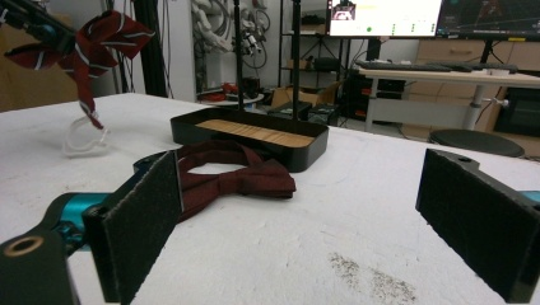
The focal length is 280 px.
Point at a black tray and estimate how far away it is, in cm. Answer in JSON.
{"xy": [297, 158], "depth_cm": 29.1}
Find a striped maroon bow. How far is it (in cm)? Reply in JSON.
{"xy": [111, 31], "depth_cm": 32.1}
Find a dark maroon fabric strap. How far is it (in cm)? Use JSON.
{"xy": [262, 179], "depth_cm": 24.7}
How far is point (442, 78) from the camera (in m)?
1.242
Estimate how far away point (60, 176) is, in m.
0.280
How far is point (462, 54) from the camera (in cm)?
201.4
